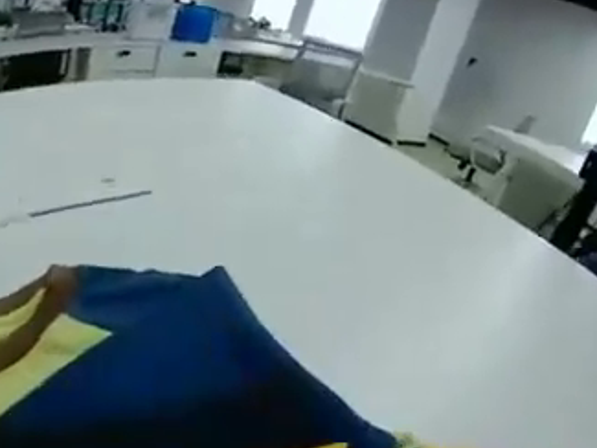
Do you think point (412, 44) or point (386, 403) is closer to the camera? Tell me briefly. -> Point (386, 403) is closest.
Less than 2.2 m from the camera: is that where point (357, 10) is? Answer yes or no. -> no
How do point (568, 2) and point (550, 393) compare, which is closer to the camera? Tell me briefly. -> It's point (550, 393).
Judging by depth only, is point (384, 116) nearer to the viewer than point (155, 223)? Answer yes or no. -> no
